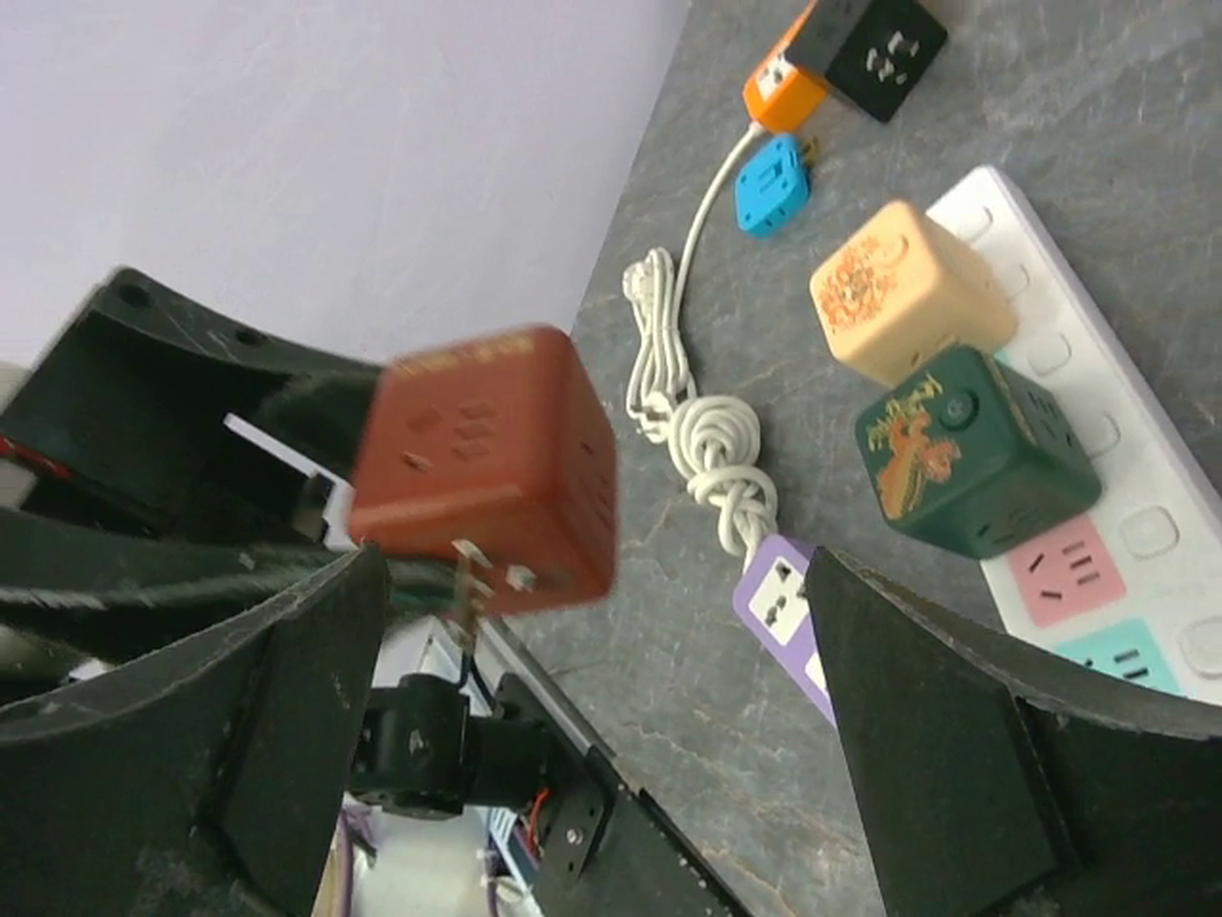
Which side of the white power strip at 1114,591 do I nudge, left or right, so it ends up closer to the middle of the image?
(A) right (B) left
(A) right
When handing tools across in bottom-to-top image order, which of the cream cube at 905,291 or the white power strip passes over last?
(A) the white power strip (B) the cream cube
(B) the cream cube
Which way should I slide the picture under the crop box to centre the cream cube at 905,291, right or left?
(A) right (B) left
(B) left
Suppose the cream cube at 905,291 gets carried past the white power strip to its far side. Would it go left or right across the image?
(A) left (B) right
(B) right
